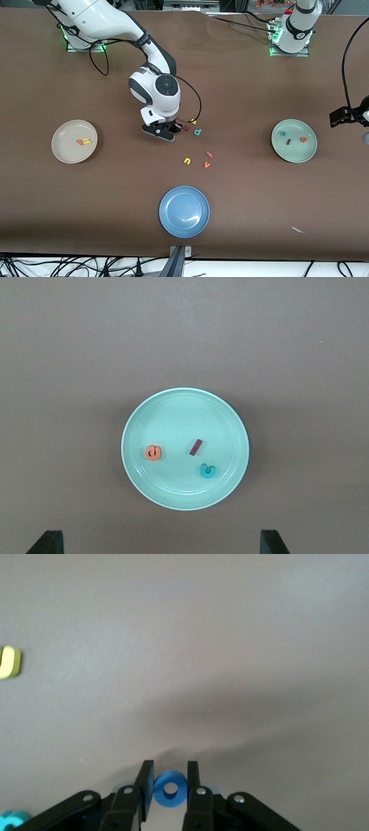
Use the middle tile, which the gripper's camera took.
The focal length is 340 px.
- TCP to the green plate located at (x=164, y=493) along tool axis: 14.9 inches
